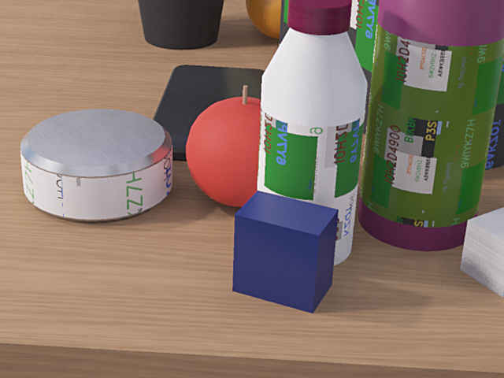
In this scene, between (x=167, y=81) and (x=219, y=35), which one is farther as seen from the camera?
(x=219, y=35)

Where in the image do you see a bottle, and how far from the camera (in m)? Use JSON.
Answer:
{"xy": [314, 114], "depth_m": 0.450}

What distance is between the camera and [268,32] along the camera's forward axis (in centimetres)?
78.6

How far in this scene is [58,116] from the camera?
56.3cm

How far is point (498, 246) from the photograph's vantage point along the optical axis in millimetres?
468

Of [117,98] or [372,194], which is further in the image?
[117,98]

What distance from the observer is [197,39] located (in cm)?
77.0

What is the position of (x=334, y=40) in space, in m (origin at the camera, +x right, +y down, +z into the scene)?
(0.038, -0.069, 0.447)

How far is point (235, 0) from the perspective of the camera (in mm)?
895

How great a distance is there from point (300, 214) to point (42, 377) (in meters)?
0.14

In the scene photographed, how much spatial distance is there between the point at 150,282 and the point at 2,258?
79mm

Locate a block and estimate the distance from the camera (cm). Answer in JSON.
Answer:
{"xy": [284, 250], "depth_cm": 44.8}

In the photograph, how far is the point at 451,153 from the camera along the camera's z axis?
0.48 m

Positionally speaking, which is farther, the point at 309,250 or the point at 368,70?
the point at 368,70

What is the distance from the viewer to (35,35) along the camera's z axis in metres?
0.79

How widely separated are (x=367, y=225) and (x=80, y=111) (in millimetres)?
184

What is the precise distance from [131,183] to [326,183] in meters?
0.11

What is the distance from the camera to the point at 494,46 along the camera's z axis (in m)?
0.46

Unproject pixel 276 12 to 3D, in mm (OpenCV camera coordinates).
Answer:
(19, -141, 767)
